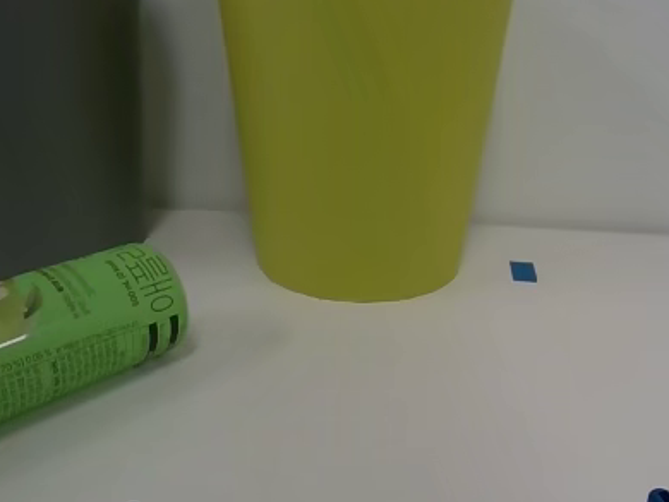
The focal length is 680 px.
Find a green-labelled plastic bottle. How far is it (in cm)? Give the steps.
Location: (76, 331)
Edge pixels: (59, 265), (93, 383)
Span in pixels = sqrt((93 - 59)^2 + (383 - 265)^2) = 123 px
Actual span ≈ 6.1 cm
Distance = focal length * actual span / span in pixels = 680 * 6.1 / 123 = 33.7 cm
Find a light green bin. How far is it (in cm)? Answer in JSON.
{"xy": [362, 98], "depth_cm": 38.9}
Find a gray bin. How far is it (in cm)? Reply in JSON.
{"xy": [57, 81], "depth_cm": 41.4}
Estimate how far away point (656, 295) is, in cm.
50.1
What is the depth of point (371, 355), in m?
0.403
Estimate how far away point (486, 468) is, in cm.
31.6
